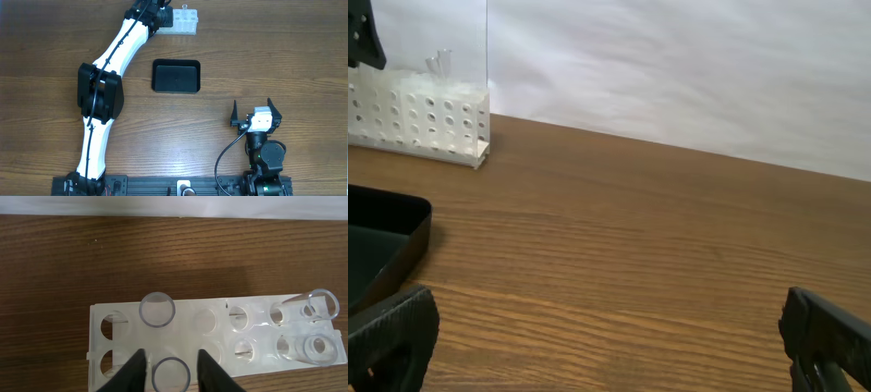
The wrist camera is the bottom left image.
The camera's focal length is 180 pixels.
1. Compute the depth of the surface at (218,331) in camera coordinates. Roughly is fine.
Around 12 centimetres
2. Is the surface at (73,305) less than 10 centimetres away from where the picture was taken?
No
3. When you look at this picture and think about how far things are from the camera, which would you say is nearer, the surface at (105,211) or the surface at (17,291)?
The surface at (17,291)
4. Which is more close to camera, the surface at (254,382) or the surface at (180,211)?
The surface at (254,382)
5. What's the camera's distance to the surface at (11,290)? Roughly is fine.
Around 19 centimetres
